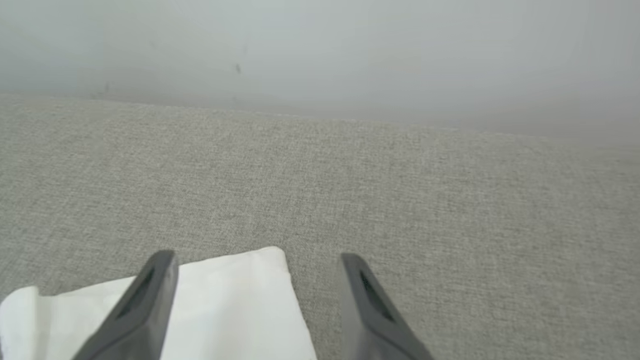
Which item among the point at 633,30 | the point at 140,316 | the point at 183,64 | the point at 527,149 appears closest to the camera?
the point at 140,316

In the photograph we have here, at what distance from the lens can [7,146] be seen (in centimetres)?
23.9

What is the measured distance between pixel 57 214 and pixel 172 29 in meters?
0.28

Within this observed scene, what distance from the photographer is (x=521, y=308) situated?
0.16 meters

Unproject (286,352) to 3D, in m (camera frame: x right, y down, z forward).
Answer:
(-0.012, 0.063, 0.144)

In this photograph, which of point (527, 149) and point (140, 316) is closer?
point (140, 316)

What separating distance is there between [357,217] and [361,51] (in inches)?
10.12

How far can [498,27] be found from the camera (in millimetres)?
368

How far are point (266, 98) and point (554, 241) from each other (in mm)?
343

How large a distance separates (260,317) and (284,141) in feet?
0.35

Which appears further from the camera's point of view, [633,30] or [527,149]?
[633,30]

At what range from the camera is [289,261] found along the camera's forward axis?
0.17 metres

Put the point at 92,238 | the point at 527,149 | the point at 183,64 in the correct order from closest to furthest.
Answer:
the point at 92,238 → the point at 527,149 → the point at 183,64

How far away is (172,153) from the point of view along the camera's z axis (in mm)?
226

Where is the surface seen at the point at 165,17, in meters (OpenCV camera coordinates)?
(-0.153, -0.160, 0.409)

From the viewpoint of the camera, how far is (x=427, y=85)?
1.375 ft

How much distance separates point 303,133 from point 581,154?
0.14m

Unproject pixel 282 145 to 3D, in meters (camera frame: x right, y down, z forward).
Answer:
(-0.021, -0.019, 0.227)

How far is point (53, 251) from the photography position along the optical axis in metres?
0.18

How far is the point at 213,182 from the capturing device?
0.681ft

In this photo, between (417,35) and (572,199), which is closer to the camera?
(572,199)

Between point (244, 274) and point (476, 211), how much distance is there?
0.347ft

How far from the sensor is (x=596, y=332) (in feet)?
0.49
